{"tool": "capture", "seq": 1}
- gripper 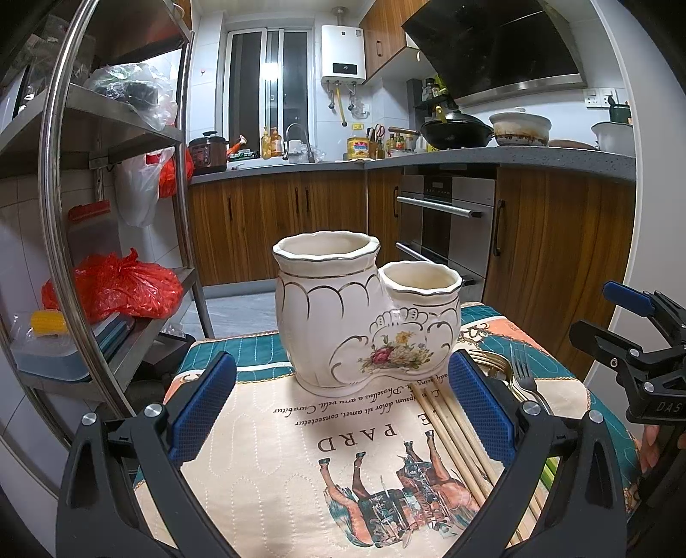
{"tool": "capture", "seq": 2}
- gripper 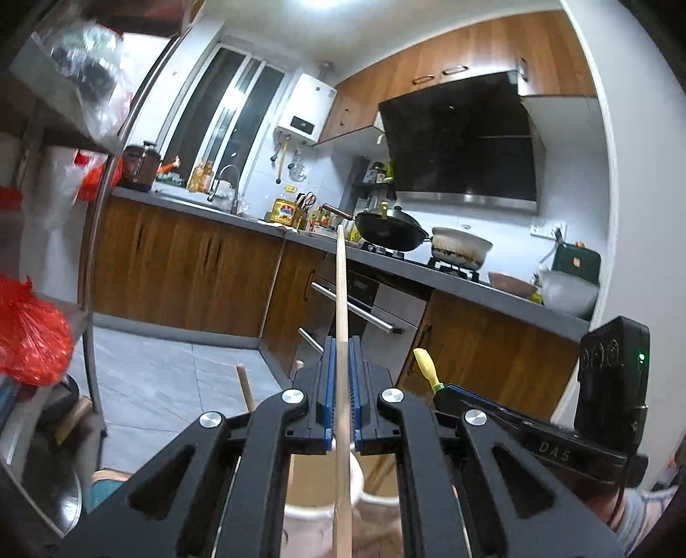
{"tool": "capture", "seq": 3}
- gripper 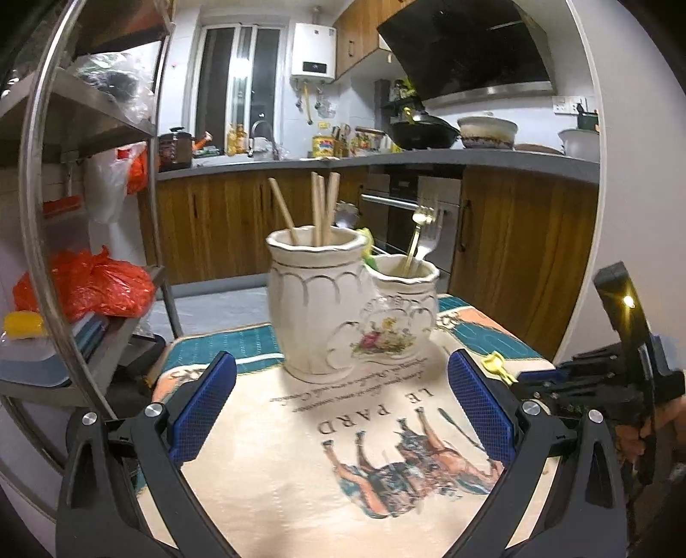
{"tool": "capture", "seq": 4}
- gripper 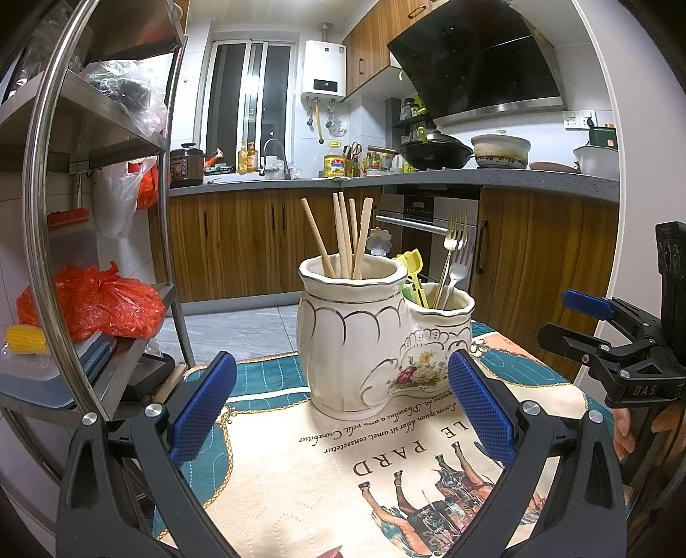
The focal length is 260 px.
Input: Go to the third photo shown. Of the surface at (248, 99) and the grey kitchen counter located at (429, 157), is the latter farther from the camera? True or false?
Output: False.
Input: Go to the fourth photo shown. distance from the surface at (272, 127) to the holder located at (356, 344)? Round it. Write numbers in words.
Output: Two hundred twenty-five centimetres.
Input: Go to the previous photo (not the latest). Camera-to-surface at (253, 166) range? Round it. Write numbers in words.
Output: One hundred thirty-six centimetres.
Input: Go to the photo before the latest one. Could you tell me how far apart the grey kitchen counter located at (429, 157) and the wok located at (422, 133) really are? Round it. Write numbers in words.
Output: Forty-three centimetres.
